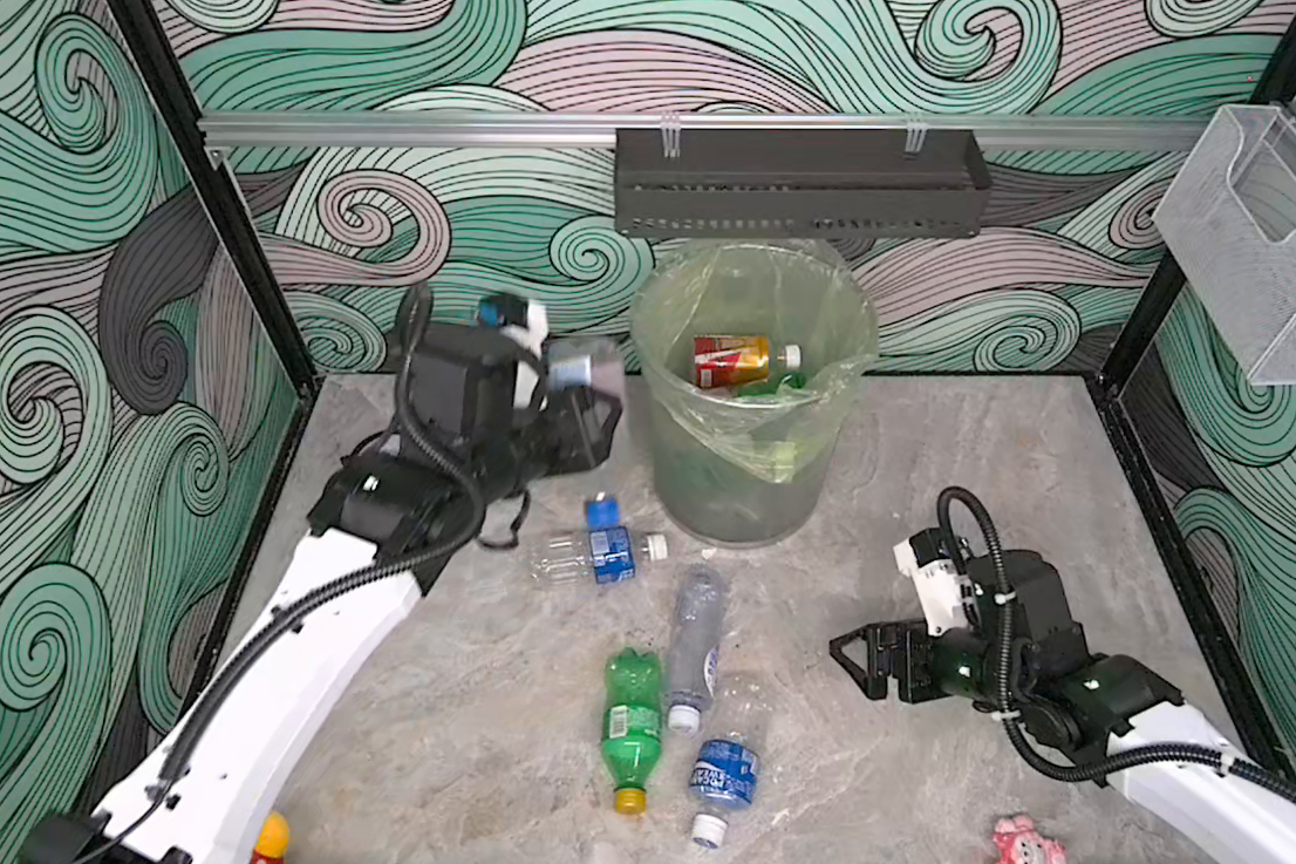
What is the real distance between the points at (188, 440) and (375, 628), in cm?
64.7
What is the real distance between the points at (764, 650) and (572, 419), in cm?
45.2
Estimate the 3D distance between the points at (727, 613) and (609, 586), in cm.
14.1
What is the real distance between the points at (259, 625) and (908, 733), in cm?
67.7
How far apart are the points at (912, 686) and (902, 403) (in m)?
0.568
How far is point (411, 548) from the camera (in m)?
0.493
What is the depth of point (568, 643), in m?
0.970
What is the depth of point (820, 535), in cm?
106.4
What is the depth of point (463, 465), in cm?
53.9
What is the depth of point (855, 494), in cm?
110.5
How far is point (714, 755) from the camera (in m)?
0.824
